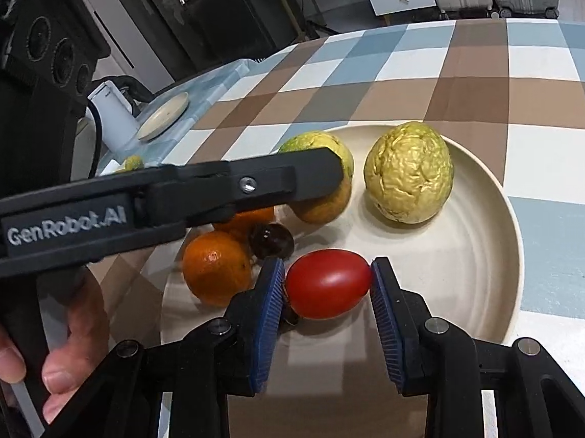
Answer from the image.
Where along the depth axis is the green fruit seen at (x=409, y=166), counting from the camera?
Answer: 14.2 cm
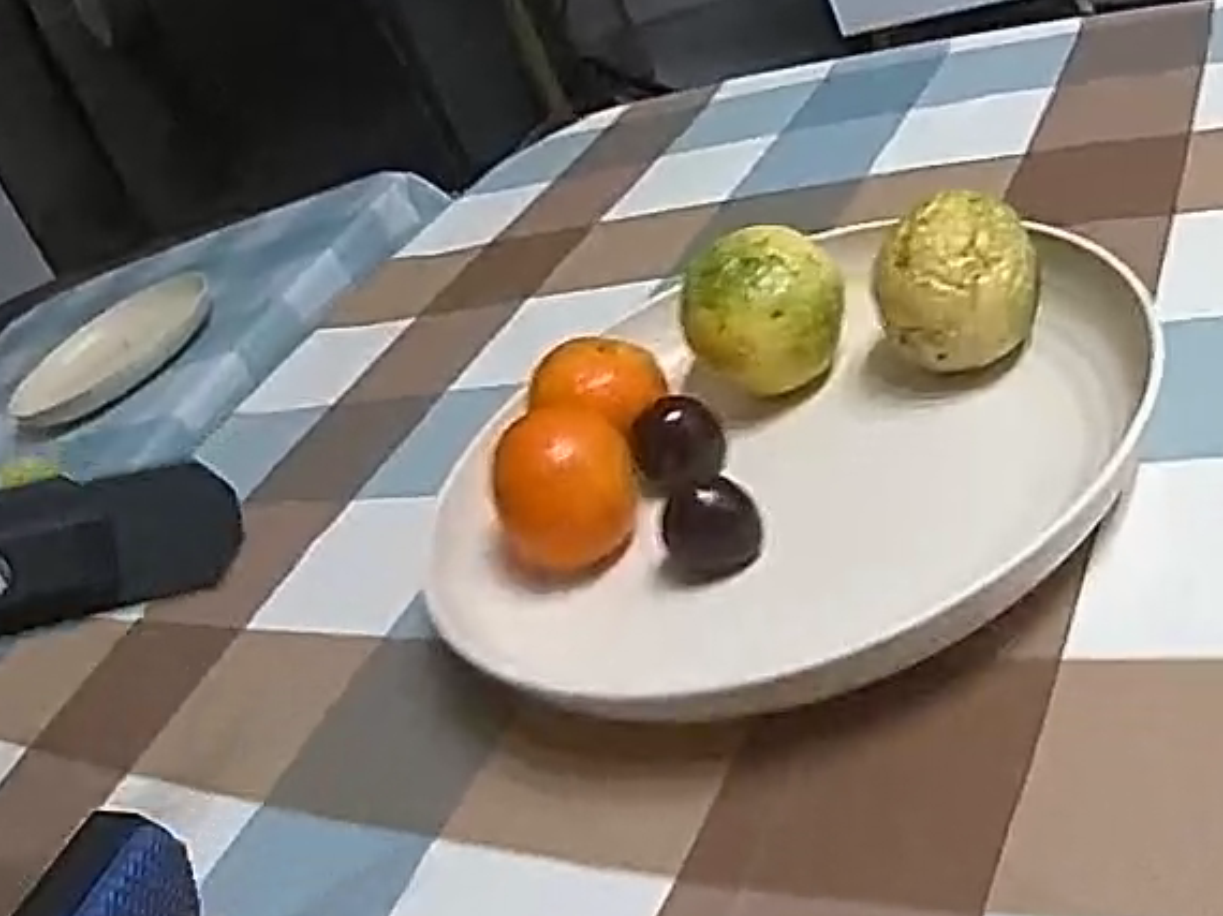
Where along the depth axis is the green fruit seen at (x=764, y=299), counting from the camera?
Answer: 37.1 cm
